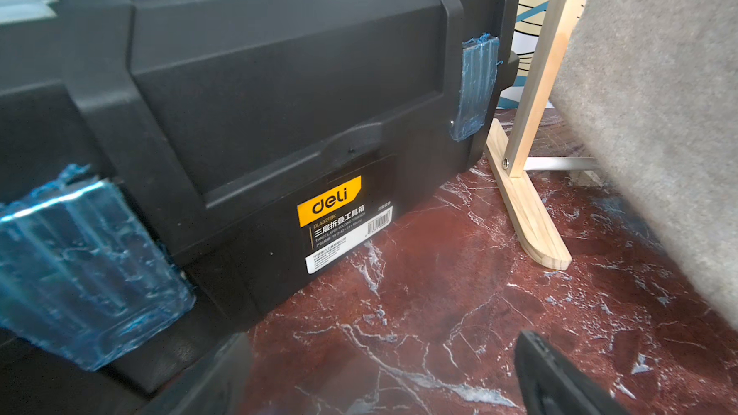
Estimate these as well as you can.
(1) How far forward until the jaws are level with the fabric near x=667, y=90 in millimetres?
Solution: 131 mm.
(2) From the wrist camera view, is the fabric on the gripper's left side? (Y/N)
Solution: N.
(3) wrist view, fingers at the fabric, up or down?
Solution: Up.
